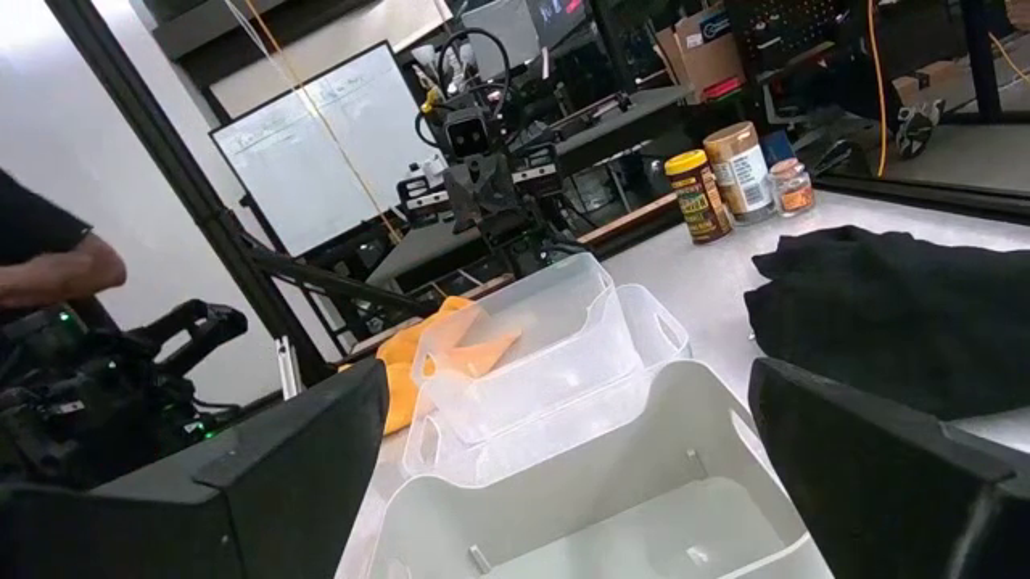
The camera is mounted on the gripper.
(1) Need depth of the jar @ (789, 176) from the camera. [millimetres] Answer in JSON.
Solution: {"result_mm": 590}
(2) From the image, estimate how long the jar @ (789, 176) really is. [millimetres] Answer in JSON.
Solution: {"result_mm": 60}
